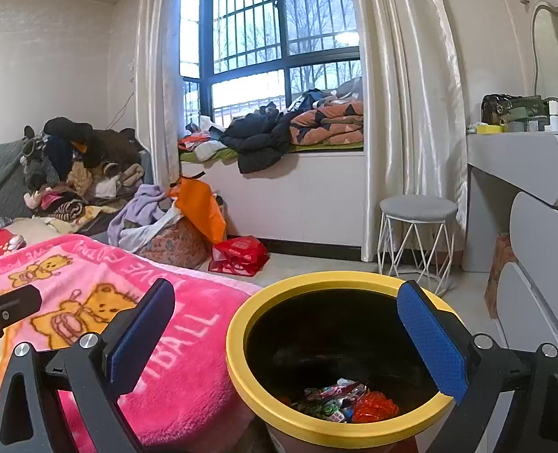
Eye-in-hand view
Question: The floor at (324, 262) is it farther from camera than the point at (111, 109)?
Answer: Nope

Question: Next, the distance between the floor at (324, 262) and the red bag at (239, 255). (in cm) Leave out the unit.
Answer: 50.9

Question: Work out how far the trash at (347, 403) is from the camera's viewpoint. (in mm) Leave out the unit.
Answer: 361

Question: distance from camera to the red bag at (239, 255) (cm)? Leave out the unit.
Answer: 161.4

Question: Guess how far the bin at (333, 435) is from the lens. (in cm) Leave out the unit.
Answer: 15.5

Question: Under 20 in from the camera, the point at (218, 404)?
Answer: Yep

